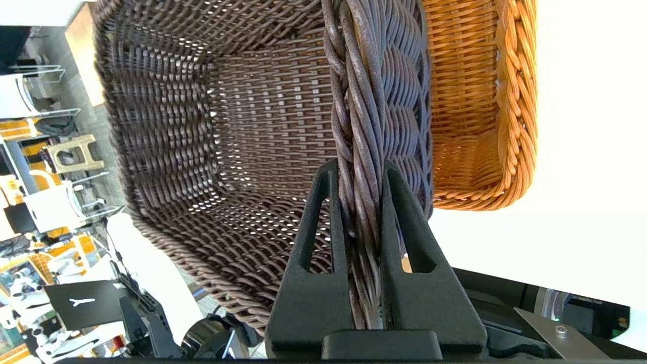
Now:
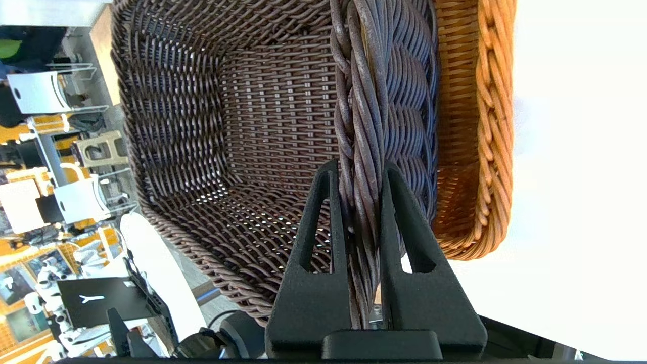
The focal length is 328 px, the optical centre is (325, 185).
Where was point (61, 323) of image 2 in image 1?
[39, 337]
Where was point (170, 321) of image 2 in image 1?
[164, 320]
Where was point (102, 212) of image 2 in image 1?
[78, 219]
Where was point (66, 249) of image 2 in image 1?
[39, 260]
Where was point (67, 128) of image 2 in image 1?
[35, 133]
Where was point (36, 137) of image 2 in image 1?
[2, 144]
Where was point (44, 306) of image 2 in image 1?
[18, 320]
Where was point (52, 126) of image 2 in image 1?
[19, 132]
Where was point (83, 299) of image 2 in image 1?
[73, 302]
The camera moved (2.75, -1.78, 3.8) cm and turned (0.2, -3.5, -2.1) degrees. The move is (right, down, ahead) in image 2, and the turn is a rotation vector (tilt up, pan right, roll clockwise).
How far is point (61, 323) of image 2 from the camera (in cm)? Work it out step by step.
Match in image 1: (39, 337)
Lens distortion: small
Corrected for the turn = (39, 337) rotated by (-0.2, 3.5, 2.1) degrees = (67, 321)
Parallax in x = 67 − 61 = 6 px, too small to triangulate
Estimated depth ≈ 395.6 cm
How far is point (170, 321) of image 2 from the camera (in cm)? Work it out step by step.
Match in image 1: (164, 320)
Lens distortion: small
Corrected for the turn = (164, 320) rotated by (-0.2, 3.5, 2.1) degrees = (183, 312)
Parallax in x = 183 − 170 = 13 px
Pixels from centre = 183 − 325 = -142 px
Depth = (focal length × move right − pixels from centre × move ahead) / parallax = (328 × 2.75 − (-142) × 3.8) / 13 = (902 − (-539.6)) / 13 = 1441.6 / 13 = 110.9 cm
